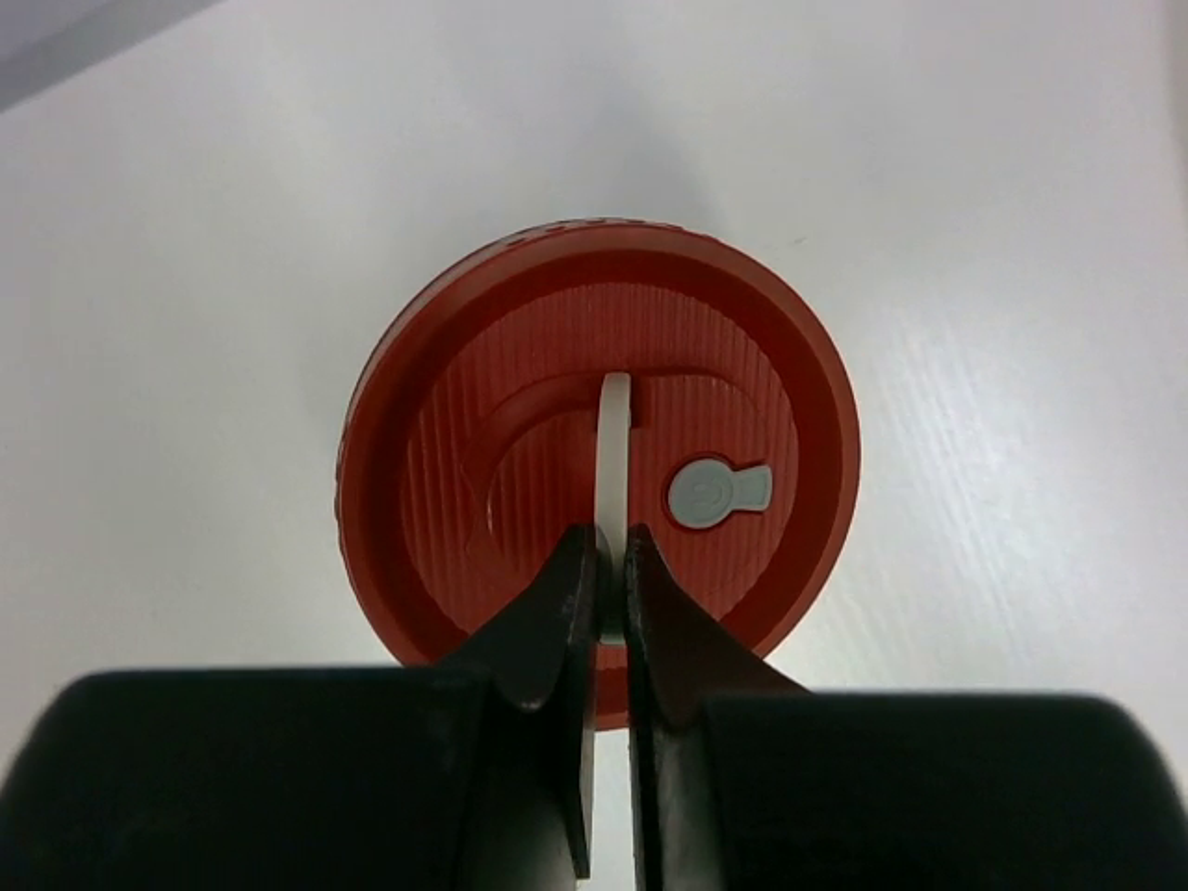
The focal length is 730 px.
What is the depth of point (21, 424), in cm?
28.6
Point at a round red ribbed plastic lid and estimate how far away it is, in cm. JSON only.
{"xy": [472, 416], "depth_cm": 14.4}
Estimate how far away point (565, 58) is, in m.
0.256
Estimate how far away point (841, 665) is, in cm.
28.7
